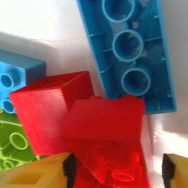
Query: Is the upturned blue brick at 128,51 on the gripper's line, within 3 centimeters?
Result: No.
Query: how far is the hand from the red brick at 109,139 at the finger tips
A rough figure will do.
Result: About 4 centimeters.
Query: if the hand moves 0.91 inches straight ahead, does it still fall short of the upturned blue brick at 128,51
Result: No.
